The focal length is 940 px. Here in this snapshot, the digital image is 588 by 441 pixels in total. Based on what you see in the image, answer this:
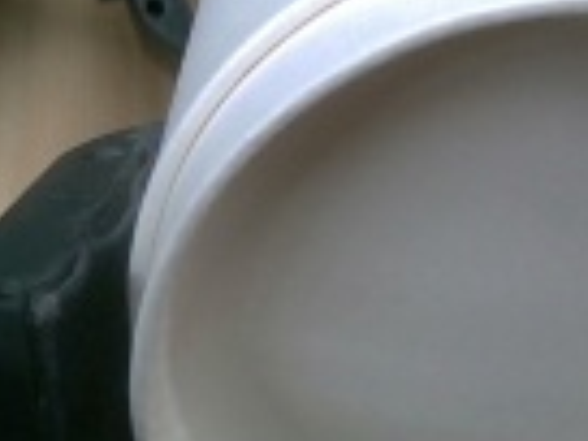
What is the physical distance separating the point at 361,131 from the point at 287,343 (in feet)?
0.062

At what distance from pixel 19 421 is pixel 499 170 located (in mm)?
41

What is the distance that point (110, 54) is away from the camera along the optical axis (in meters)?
0.362

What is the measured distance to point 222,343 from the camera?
0.253 ft

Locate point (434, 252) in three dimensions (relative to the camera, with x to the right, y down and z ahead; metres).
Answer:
(0.011, 0.002, 0.072)

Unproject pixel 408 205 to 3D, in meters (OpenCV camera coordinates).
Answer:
(0.009, -0.001, 0.071)

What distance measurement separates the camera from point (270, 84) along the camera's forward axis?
6.6 centimetres

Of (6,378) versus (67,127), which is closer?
(6,378)

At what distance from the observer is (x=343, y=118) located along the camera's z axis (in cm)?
6.8

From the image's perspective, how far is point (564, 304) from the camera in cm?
7.3

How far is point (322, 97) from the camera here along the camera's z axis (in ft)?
0.210

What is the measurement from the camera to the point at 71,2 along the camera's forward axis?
1.272 feet

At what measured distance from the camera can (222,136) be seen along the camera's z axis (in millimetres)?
67

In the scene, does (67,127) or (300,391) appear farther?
(67,127)

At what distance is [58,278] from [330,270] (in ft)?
0.068

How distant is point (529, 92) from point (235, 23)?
0.025 m

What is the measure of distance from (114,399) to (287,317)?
0.019m

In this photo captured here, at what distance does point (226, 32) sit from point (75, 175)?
2.4cm

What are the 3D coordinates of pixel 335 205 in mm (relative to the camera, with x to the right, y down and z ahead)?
(3, -1, 71)

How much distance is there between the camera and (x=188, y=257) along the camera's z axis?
0.234 feet
